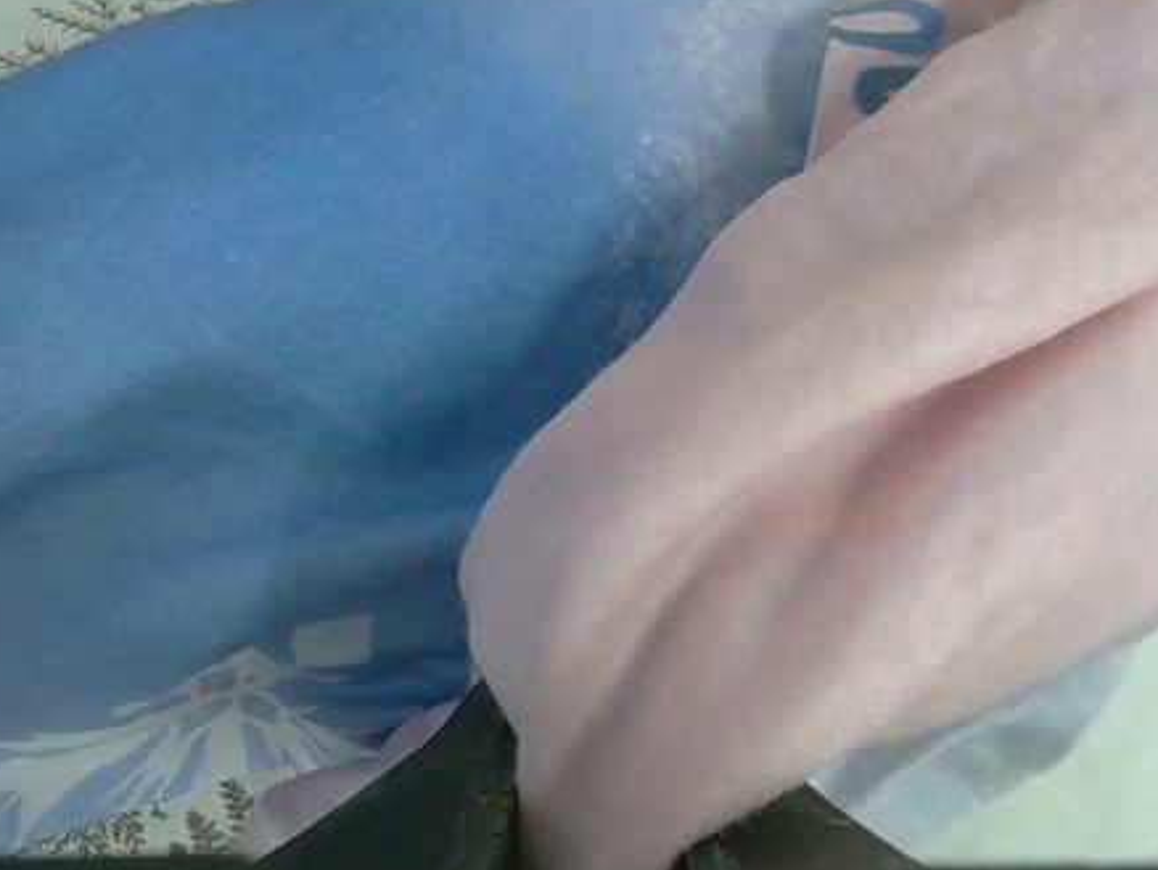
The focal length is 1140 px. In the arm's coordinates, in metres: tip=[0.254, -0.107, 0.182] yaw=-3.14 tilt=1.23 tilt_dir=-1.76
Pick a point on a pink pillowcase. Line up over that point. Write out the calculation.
Pink pillowcase: pixel (974, 384)
Spot straight below the gripper: (602, 671)
Offset right in the image ≈ 0.008 m
Offset up in the image ≈ 0.017 m
Image right, in the arm's axes = (cos(yaw), sin(yaw)) = (cos(-3.14), sin(-3.14)) = (-1.000, -0.002)
Image up, in the arm's axes = (-sin(yaw), cos(yaw)) = (0.002, -1.000)
Move = offset right * image right + offset up * image up = 0.008 * (-1.000, -0.002) + 0.017 * (0.002, -1.000) = (-0.008, -0.017) m
Target = tip + move = (0.254, -0.107) + (-0.008, -0.017) = (0.246, -0.124) m
Length of the move = sqrt((-0.008)^2 + (-0.017)^2) = 0.019 m
Already lined up (within 0.02 m)? 0.019 < 0.02, so yes
